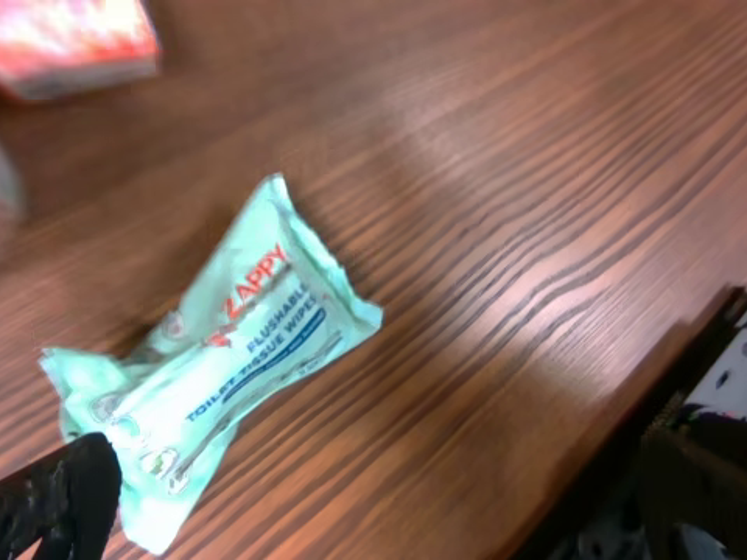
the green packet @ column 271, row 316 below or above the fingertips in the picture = above
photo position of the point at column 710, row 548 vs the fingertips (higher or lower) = lower
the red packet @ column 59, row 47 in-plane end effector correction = left: 10 centimetres; up: 7 centimetres
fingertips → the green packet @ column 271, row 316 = 9 centimetres
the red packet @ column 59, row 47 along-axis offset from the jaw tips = 11 centimetres
